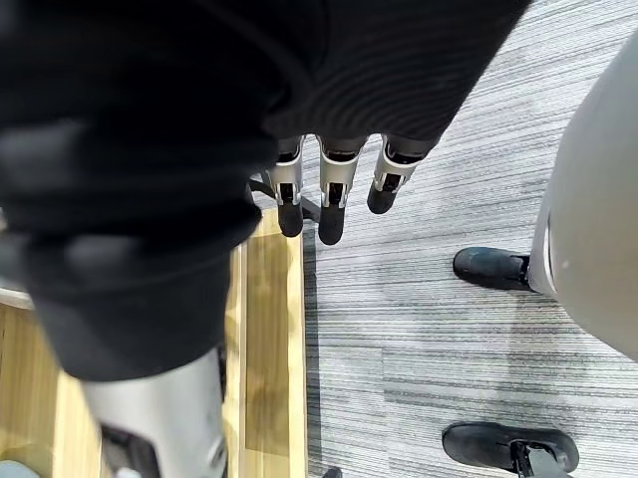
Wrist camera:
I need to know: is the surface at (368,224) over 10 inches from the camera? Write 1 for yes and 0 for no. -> 1
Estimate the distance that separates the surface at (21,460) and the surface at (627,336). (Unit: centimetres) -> about 53.6 centimetres
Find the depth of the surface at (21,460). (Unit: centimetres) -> about 31.8 centimetres
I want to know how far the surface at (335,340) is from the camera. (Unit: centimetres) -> about 62.9 centimetres
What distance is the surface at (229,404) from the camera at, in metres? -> about 0.398 metres
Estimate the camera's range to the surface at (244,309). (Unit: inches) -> about 17.3 inches
